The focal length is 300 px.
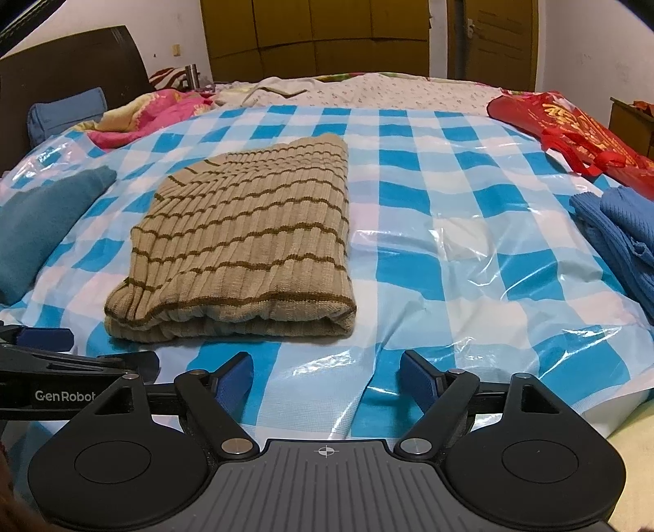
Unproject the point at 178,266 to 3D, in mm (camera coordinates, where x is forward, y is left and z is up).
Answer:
(195, 104, 10)

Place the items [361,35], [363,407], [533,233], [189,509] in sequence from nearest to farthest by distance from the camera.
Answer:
1. [189,509]
2. [363,407]
3. [533,233]
4. [361,35]

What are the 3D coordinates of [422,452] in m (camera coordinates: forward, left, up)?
(0.054, -0.020, -0.036)

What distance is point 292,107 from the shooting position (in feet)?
1.798

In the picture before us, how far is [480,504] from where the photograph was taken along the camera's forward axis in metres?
0.037

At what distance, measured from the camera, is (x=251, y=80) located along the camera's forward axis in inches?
76.03

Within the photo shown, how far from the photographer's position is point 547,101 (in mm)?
475

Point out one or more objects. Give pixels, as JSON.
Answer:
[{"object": "blue knit garment", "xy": [617, 237]}, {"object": "red bag", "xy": [573, 131]}]

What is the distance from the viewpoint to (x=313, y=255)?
0.176 metres

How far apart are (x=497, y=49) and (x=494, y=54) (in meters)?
0.060

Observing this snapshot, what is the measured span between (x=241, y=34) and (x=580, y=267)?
248.3cm

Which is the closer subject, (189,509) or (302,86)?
(189,509)

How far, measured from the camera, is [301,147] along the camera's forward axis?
0.333 metres

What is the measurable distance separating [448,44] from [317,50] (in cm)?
120.4

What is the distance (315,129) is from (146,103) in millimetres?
669

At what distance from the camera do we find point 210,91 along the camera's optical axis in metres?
1.071

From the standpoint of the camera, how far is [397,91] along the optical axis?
767mm

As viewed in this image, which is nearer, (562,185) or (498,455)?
(498,455)
